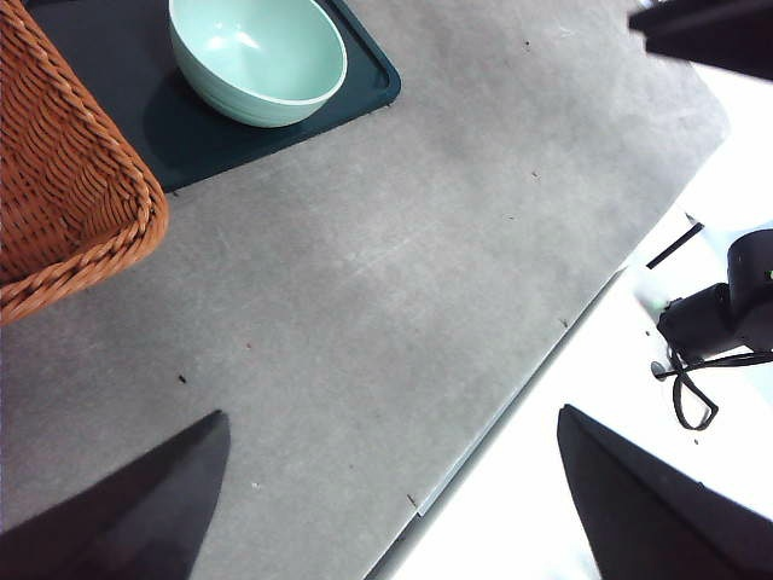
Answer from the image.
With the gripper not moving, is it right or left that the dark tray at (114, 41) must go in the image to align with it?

Right.

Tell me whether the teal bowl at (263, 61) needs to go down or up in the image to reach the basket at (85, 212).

Down.

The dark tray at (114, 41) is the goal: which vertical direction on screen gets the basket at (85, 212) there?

Up.

